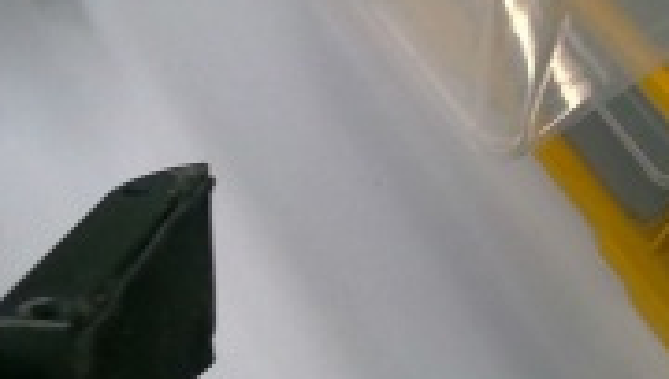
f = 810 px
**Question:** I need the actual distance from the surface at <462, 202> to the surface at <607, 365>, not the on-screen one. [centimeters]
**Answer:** Approximately 9.4cm.

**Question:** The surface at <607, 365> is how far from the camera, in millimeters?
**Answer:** Close to 331mm.

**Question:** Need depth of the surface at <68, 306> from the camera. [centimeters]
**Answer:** It's 7.1cm away.

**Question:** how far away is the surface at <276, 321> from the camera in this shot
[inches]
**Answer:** About 13.7in.

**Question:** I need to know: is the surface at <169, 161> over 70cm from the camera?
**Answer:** No.

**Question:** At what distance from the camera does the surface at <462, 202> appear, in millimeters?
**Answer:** It's roughly 363mm from the lens.

